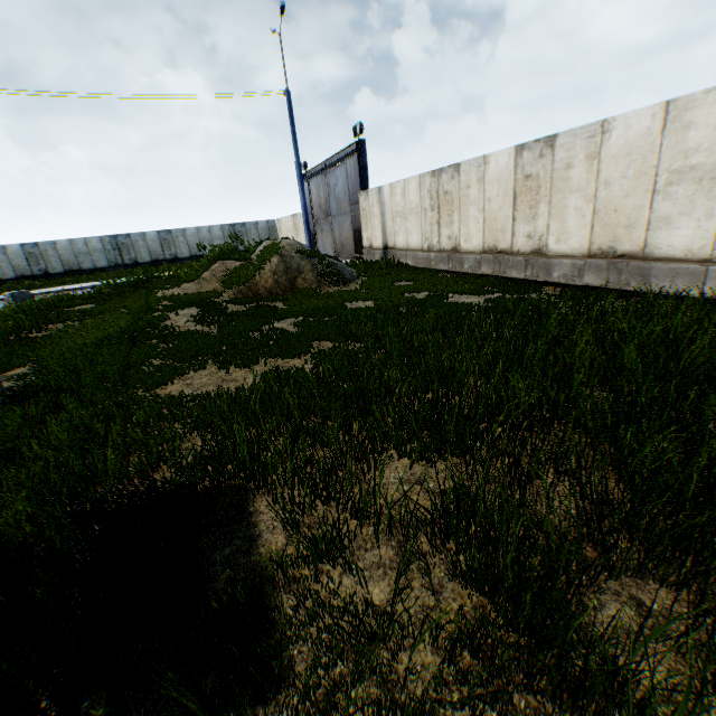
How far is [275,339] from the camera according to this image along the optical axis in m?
7.45

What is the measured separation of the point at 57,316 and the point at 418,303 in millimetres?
10462

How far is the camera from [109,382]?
6086 mm

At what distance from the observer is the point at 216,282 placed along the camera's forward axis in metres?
12.6

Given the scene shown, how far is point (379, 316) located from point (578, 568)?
20.0ft

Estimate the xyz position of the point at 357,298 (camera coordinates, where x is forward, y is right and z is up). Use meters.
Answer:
(10.92, -0.02, 1.83)

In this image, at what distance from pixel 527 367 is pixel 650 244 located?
5.60m

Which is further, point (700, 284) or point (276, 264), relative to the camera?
point (276, 264)

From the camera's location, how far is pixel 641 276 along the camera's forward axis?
7879 mm

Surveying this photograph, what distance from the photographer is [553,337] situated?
18.0 ft

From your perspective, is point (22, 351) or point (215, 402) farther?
point (22, 351)

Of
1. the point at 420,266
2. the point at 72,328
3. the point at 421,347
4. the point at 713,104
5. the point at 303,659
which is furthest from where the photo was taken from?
the point at 420,266

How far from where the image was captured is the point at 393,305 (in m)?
9.45

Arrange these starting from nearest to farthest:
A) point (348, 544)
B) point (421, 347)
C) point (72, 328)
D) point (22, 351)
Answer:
1. point (348, 544)
2. point (421, 347)
3. point (22, 351)
4. point (72, 328)

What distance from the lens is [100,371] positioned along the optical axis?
6312mm

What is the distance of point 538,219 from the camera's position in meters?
9.91

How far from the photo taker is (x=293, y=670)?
1.90 meters

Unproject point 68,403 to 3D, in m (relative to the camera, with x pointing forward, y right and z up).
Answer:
(5.29, -4.28, -0.67)

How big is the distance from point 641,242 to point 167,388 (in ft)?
32.5

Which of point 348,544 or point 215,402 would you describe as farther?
point 215,402

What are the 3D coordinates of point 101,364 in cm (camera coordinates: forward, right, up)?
(681, -488, -12)

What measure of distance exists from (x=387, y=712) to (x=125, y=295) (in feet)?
46.2

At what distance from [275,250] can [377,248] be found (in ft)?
24.6
